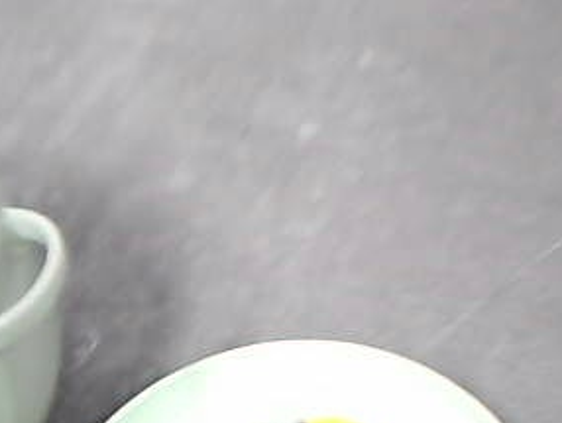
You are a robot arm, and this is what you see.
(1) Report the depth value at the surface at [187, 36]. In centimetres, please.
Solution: 65.9 cm
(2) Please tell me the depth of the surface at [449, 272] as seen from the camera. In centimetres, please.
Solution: 45.8 cm
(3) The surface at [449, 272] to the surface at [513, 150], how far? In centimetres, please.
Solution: 10.8 cm
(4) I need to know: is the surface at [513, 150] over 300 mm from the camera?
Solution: yes
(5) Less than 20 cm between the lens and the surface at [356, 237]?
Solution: no
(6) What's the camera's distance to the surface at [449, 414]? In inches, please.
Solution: 14.6 in
